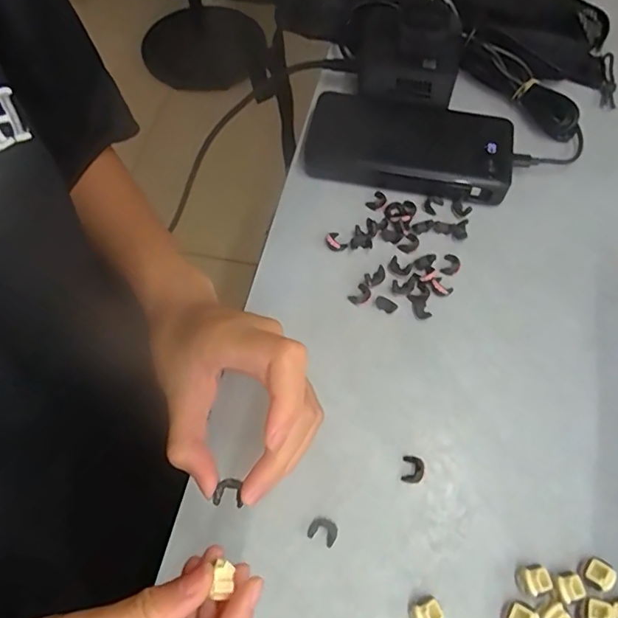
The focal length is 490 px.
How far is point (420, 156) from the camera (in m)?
0.372
